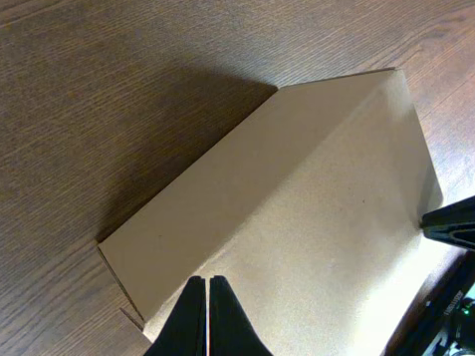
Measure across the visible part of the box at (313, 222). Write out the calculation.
Real size ~ 22.2 cm
Endpoints: (105, 258), (440, 201)
Size in pixels = sqrt((440 - 105)**2 + (258 - 201)**2) = 340 px
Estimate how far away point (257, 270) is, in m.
0.144
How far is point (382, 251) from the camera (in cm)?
18.7
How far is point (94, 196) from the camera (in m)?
0.211
